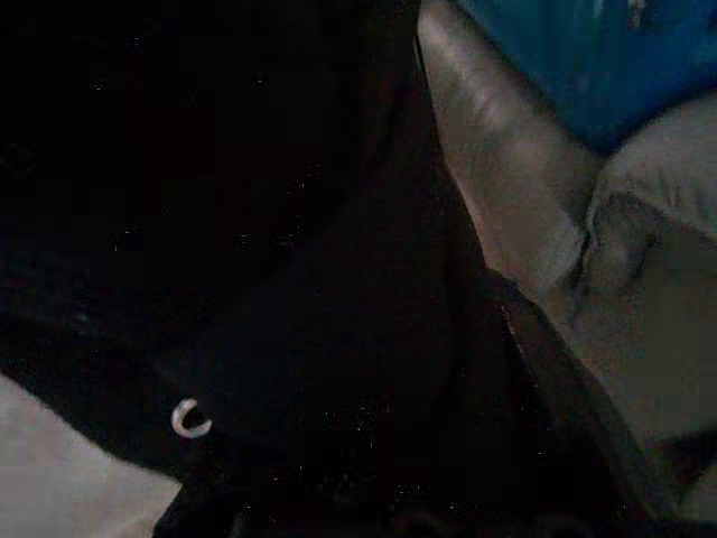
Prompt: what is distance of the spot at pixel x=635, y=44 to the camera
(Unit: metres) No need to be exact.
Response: approx. 0.36 metres

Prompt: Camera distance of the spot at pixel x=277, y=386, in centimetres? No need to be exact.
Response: approx. 6 centimetres

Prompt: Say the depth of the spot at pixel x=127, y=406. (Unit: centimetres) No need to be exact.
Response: approx. 8 centimetres

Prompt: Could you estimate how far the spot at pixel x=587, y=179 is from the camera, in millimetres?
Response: approx. 459 millimetres

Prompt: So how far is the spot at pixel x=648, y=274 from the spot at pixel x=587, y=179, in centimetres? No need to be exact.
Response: approx. 11 centimetres

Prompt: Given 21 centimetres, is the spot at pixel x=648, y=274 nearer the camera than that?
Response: nope

